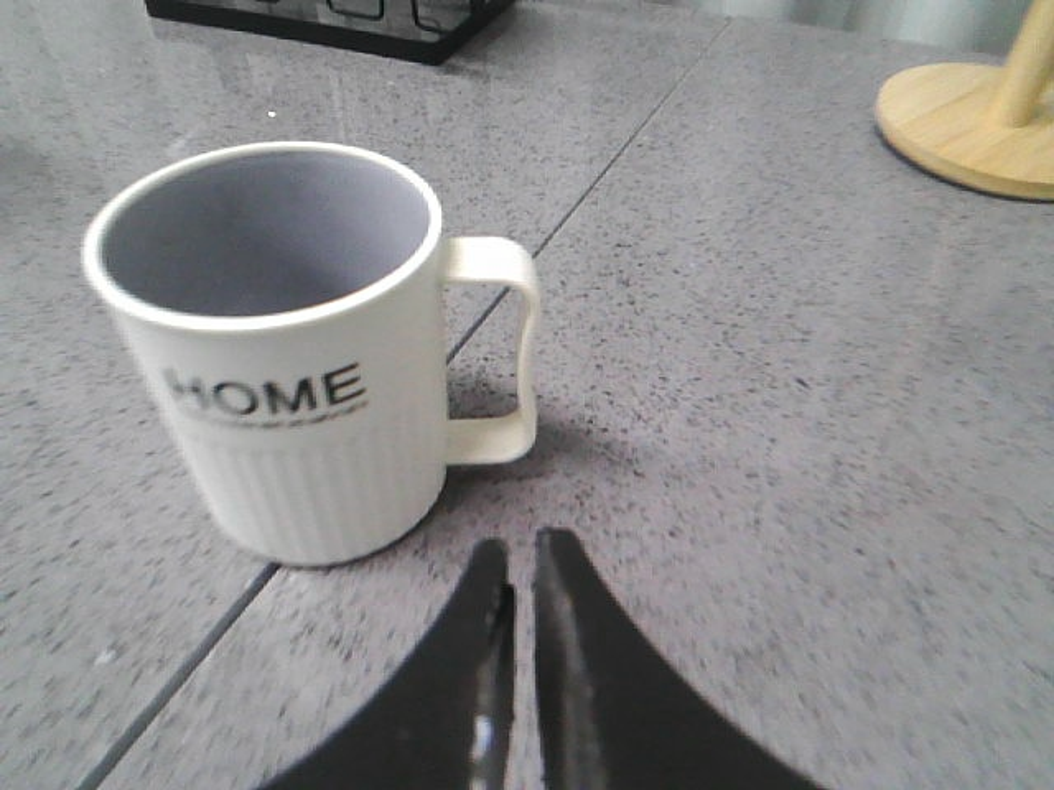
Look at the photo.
What's the distance to the cup from the camera position? Answer in inches. approx. 9 inches
how wide would u say the cup is
Answer in inches. approx. 4 inches
